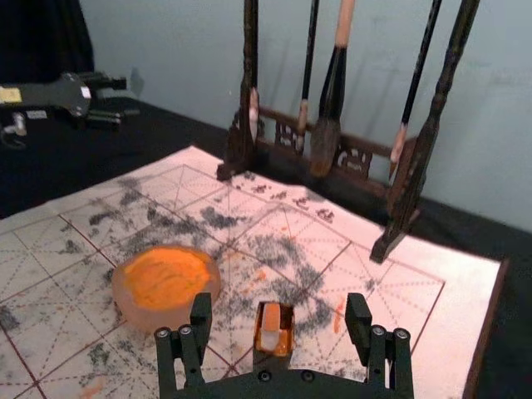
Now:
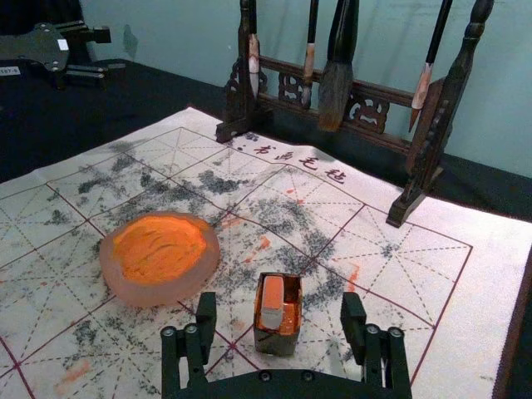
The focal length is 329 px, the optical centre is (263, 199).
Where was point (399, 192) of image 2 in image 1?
[381, 231]
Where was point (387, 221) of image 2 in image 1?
[371, 257]
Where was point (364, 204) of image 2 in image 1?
[350, 242]
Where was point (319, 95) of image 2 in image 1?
[311, 144]
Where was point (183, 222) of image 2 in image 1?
[187, 254]
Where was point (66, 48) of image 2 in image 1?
[88, 96]
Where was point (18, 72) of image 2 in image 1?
[45, 116]
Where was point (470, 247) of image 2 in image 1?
[443, 282]
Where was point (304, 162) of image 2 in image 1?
[297, 202]
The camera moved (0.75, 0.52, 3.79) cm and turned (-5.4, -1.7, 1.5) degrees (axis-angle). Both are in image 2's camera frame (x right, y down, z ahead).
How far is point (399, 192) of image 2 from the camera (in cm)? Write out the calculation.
In image 1: (381, 231)
Lens distortion: small
Without the rotation = (381, 231) rotated by (5.4, 1.7, -1.5) degrees = (392, 197)
Disparity in x = 392 - 399 = -7 px, too small to triangulate
Depth by eye ≈ 34.9 cm
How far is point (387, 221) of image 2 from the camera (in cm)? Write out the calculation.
In image 1: (371, 257)
Lens distortion: small
Without the rotation = (371, 257) rotated by (5.4, 1.7, -1.5) degrees = (382, 223)
Disparity in x = 382 - 387 = -5 px, too small to triangulate
Depth by eye ≈ 31.1 cm
